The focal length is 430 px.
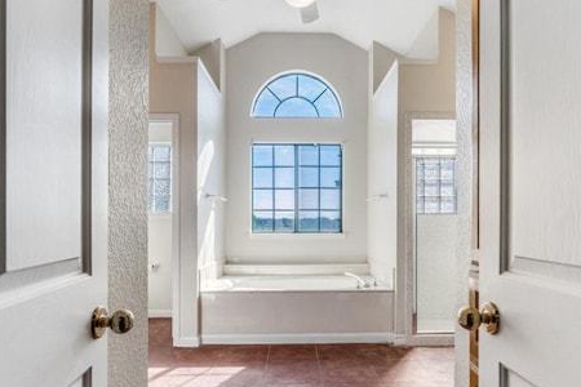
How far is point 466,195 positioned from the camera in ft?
4.54

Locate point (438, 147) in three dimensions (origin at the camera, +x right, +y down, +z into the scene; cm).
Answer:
(137, -42, 395)

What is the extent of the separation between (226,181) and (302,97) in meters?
1.36

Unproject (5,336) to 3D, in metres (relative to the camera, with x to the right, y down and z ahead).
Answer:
(-0.36, 0.18, 0.54)

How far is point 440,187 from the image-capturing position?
13.1 feet

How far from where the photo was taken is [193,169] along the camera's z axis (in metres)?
3.77

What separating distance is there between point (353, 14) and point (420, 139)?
152 cm

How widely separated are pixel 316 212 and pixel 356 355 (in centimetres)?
212

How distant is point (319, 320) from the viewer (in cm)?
366

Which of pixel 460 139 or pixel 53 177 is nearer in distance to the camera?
pixel 53 177

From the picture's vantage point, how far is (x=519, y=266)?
0.75 metres

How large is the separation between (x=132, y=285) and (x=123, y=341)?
16cm

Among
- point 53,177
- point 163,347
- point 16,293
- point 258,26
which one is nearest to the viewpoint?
point 16,293

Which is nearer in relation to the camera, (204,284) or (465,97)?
(465,97)

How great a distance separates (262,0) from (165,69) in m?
1.27

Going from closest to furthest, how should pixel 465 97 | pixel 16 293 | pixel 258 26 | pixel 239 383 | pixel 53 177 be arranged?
1. pixel 16 293
2. pixel 53 177
3. pixel 465 97
4. pixel 239 383
5. pixel 258 26

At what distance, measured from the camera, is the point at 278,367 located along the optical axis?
307 cm

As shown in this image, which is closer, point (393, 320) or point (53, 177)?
point (53, 177)

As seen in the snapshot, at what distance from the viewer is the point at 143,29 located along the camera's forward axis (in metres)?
1.50

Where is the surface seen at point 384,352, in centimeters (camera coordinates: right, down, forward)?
(76, 130, 338)

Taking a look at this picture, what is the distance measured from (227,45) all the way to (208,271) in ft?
8.63

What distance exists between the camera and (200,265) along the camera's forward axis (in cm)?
379

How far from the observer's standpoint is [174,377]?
2.92 m
